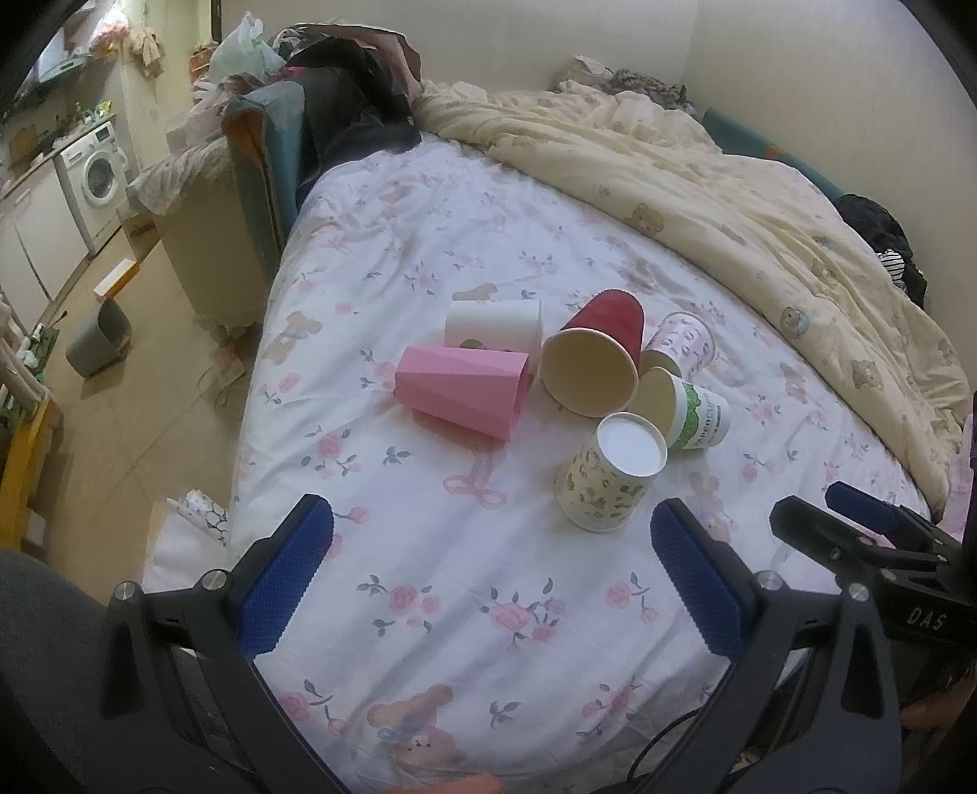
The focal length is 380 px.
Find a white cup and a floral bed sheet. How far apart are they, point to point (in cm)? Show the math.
White cup: pixel (494, 323), depth ≈ 30.9 cm
Floral bed sheet: pixel (427, 586), depth ≈ 21.6 cm
Gap in the image plane ≈ 18.7 cm
Depth gap = 30.9 - 21.6 = 9.3 cm
Distance = sqrt(gap in the image plane^2 + depth gap^2) = sqrt(18.7^2 + 9.3^2) = 20.9 cm
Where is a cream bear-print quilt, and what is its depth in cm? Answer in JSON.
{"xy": [733, 202], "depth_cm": 62.7}
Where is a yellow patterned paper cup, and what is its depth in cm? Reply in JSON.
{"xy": [610, 477], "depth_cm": 22.8}
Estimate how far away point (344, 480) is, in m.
0.25
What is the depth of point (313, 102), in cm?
45.3
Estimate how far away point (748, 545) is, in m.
0.25
